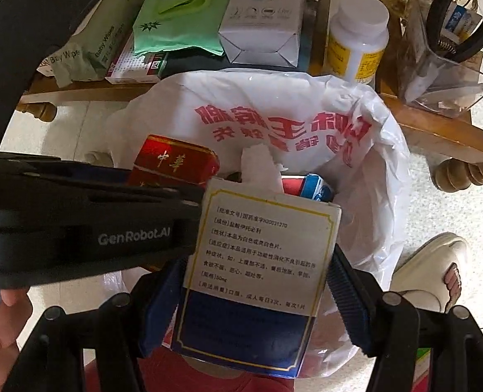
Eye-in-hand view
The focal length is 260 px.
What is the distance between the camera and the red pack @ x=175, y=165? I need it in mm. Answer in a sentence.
The red pack @ x=175, y=165 appears at a camera distance of 161 mm.
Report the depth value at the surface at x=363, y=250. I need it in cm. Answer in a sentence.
The distance between the lens and the surface at x=363, y=250 is 16.6 cm.
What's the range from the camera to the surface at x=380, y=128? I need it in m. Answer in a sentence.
The range from the camera to the surface at x=380, y=128 is 0.155 m.
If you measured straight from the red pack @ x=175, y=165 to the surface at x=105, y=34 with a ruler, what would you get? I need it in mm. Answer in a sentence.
The real-world distance between the red pack @ x=175, y=165 and the surface at x=105, y=34 is approximately 220 mm.
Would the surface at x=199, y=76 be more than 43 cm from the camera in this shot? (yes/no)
no
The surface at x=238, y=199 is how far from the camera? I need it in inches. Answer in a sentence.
The camera sees the surface at x=238, y=199 at a depth of 4.1 in.
